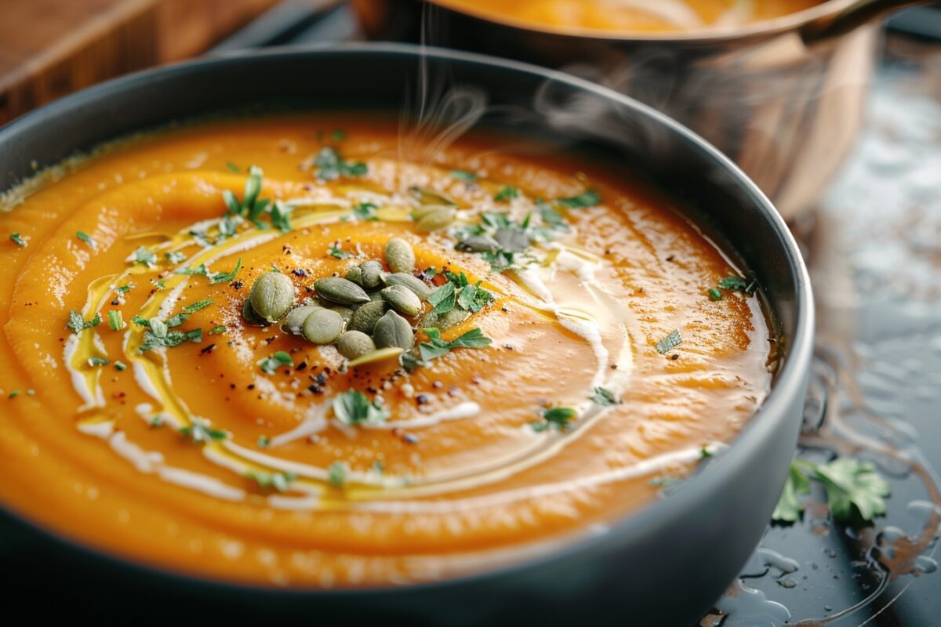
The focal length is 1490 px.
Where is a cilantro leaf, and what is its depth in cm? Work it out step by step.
Pixel: (357, 408)
Edge pixels: (332, 404), (387, 414)
Size in the image = sqrt((387 - 332)**2 + (414 - 404)**2) = 56 px
Actual size ~ 1.3 cm
Distance from the camera = focal length * actual size / size in the image = 1490 * 1.3 / 56 = 34.6 cm
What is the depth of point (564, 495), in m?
0.32
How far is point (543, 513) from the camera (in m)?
0.32
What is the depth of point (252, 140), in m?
0.45
